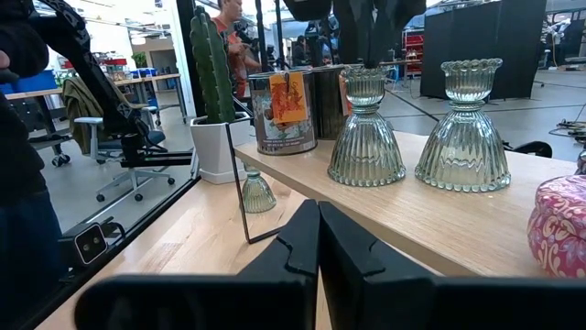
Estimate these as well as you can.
> Find the distance between point (329, 240) and the camera. Give it in centimeters. Use a full sentence.
The camera is separated from point (329, 240) by 8.4 centimeters.
> Find the distance between point (502, 193) and the camera. Give it in centimeters. Use a full sentence.
The camera is separated from point (502, 193) by 21.3 centimeters.
> Find the distance between point (374, 302) and the camera. Give it in centimeters. Use a full sentence.
The camera is separated from point (374, 302) by 5.3 centimeters.
> Find the distance between point (413, 49) and the camera. Give it in centimeters. Use a full sentence.
The camera is separated from point (413, 49) by 542.9 centimeters.
> Find the distance between point (167, 48) and the camera. Give it in centimeters. Use a full sentence.
The camera is separated from point (167, 48) by 487.8 centimeters.
